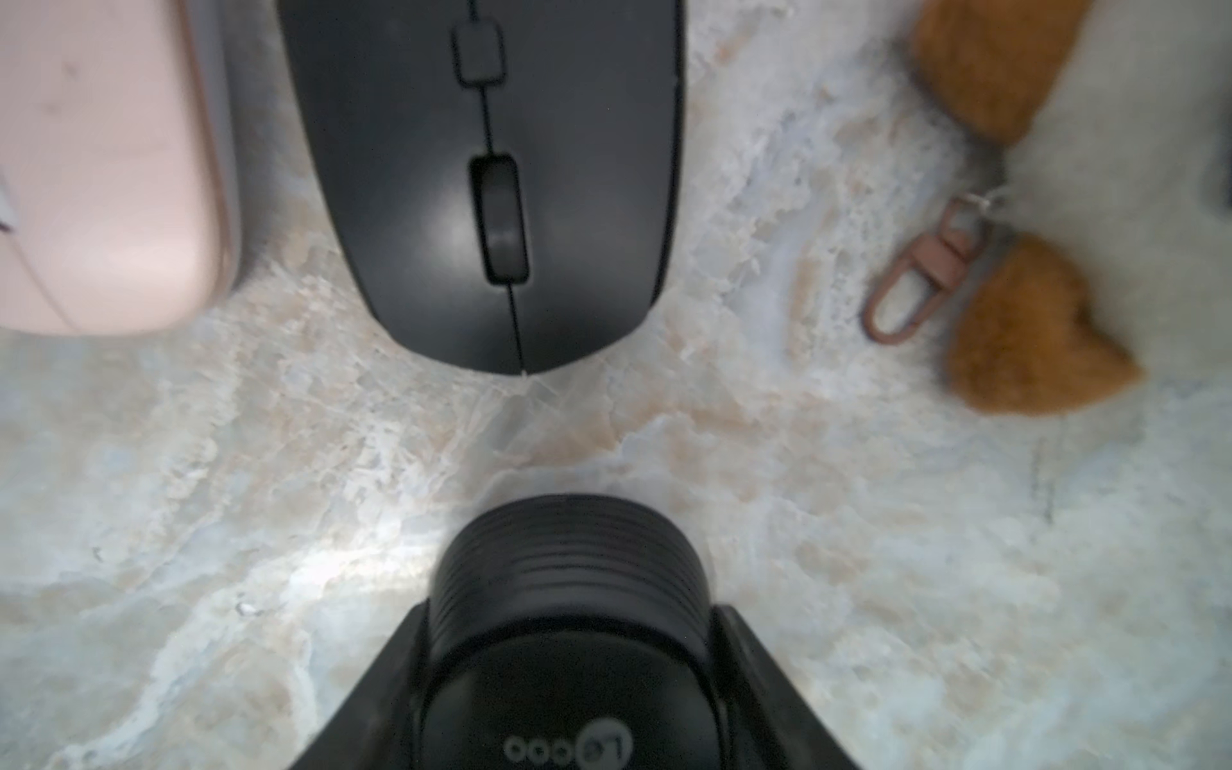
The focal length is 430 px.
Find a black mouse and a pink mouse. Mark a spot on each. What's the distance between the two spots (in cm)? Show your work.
Black mouse: at (494, 119), depth ≈ 6.1 cm
Pink mouse: at (117, 145), depth ≈ 6.5 cm
Gap in the image plane ≈ 5.8 cm
Depth gap = 6.5 - 6.1 = 0.4 cm
Distance = √(gap in the image plane² + depth gap²) = √(5.8² + 0.4²) = 5.8 cm
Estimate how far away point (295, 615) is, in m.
0.10
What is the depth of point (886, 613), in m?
0.10
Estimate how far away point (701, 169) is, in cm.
8.6
